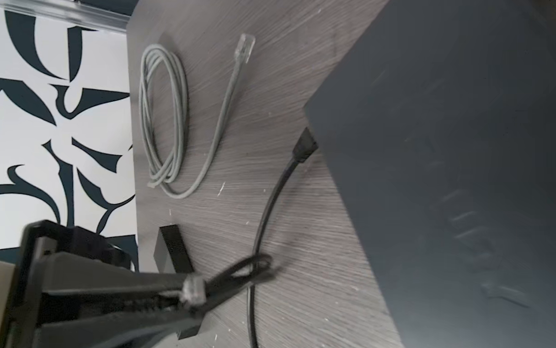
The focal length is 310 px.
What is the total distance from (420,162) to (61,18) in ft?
2.676

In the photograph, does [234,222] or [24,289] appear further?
[234,222]

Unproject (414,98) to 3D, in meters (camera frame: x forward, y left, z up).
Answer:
(0.144, -0.059, 0.030)

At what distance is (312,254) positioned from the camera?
23.1 cm

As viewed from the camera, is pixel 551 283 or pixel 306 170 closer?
pixel 551 283

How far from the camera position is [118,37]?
2.421ft

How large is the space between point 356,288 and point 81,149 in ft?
2.346

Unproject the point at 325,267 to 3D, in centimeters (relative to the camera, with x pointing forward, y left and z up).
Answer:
(22.1, -3.3, -6.3)

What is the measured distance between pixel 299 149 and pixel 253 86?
0.102 meters

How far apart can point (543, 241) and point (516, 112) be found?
0.042m

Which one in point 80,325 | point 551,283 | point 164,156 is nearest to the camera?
point 551,283

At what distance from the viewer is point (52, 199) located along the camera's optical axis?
64.6cm

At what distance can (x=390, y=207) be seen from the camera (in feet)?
0.504

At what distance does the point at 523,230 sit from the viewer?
0.374ft

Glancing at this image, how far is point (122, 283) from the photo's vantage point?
153 mm

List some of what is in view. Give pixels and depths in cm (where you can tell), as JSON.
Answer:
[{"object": "coiled grey cable", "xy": [162, 117]}, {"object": "switch", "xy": [495, 165], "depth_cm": 12.0}]

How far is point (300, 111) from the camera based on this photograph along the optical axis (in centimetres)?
24.0

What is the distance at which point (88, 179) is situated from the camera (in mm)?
692
